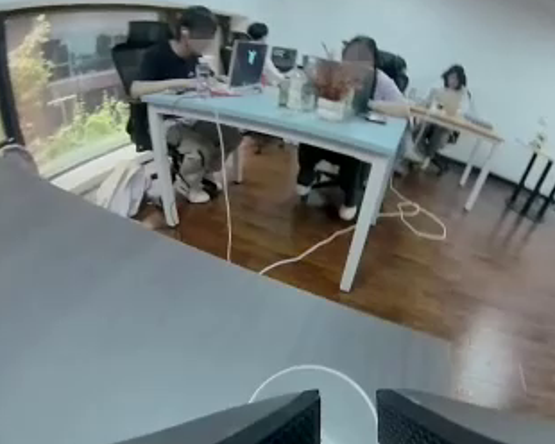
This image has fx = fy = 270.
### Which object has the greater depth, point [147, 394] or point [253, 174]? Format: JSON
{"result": "point [253, 174]"}

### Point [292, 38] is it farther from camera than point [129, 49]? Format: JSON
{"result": true}

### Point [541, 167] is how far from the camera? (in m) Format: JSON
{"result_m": 2.60}

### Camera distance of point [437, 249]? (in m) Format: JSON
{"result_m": 1.64}

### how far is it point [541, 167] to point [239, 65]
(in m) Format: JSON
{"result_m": 3.99}

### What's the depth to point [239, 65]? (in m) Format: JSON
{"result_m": 1.33}

